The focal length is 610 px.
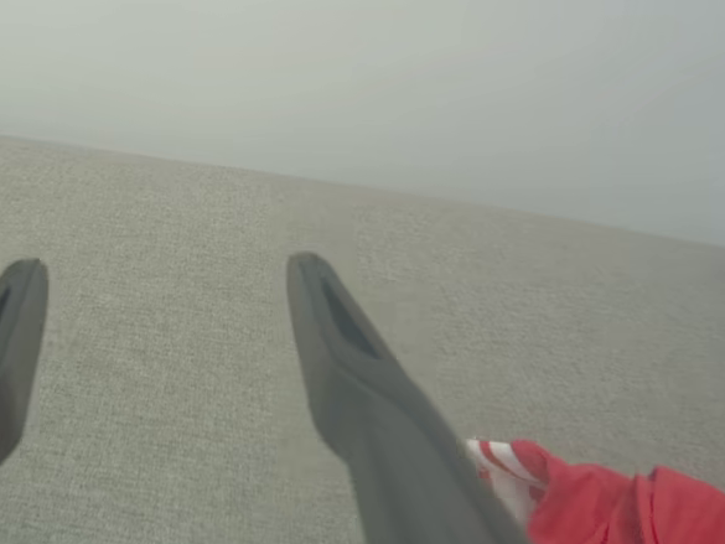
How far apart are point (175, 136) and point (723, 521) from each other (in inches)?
22.84

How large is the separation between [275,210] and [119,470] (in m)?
0.23

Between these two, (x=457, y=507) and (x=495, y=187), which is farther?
(x=495, y=187)

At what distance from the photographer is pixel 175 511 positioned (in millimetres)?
219

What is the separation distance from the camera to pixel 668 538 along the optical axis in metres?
0.22

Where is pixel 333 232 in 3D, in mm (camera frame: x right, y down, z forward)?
(-19, -27, 409)

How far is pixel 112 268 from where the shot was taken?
315 mm

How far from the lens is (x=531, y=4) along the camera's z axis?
2.032 ft

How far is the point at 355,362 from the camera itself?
83 millimetres

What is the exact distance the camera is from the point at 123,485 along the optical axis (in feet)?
0.72

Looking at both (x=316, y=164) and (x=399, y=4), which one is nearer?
(x=399, y=4)

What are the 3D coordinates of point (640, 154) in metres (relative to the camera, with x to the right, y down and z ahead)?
(0.285, -0.127, 0.726)

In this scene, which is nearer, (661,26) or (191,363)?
(191,363)

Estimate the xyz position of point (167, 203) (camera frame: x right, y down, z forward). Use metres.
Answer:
(-0.129, -0.046, 0.393)

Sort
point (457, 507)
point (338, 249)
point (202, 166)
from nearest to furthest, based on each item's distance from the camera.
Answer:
1. point (457, 507)
2. point (338, 249)
3. point (202, 166)

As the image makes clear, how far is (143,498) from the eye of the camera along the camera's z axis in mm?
218

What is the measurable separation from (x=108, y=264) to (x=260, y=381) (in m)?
0.11

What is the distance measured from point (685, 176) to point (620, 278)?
1.195 feet

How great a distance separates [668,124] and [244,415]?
61.1 centimetres

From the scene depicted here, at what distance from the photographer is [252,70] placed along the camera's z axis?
62.2 cm

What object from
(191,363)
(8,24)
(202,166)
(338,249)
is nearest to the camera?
(191,363)

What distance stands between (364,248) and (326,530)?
0.660 ft

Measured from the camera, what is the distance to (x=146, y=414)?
24.6 cm
